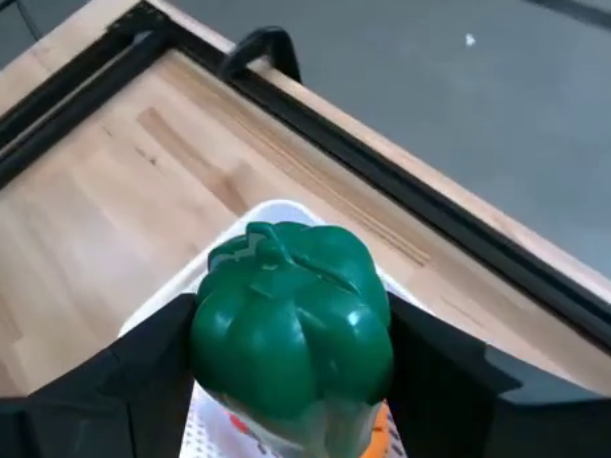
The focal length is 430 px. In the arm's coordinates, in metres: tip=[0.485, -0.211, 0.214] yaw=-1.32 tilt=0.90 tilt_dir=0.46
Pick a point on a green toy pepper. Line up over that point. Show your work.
Green toy pepper: at (294, 323)
Spot straight below the gripper: (290, 309)
Error right in the picture ≈ 0.005 m
Error up in the picture ≈ -0.013 m
Picture right, in the arm's axes = (cos(yaw), sin(yaw)) = (cos(-1.32), sin(-1.32)) = (0.248, -0.969)
Picture up, in the arm's axes = (-sin(yaw), cos(yaw)) = (0.969, 0.248)
Move = error right × picture right + error up × picture up = 0.005 × (0.248, -0.969) + (-0.013) × (0.969, 0.248) = (-0.011, -0.008) m
Target = tip + move = (0.485, -0.211) + (-0.011, -0.008) = (0.474, -0.219) m
Length of the move = √((-0.011)² + (-0.008)²) = 0.014 m
Already lined up (within 0.02 m)? 0.014 < 0.02, so yes
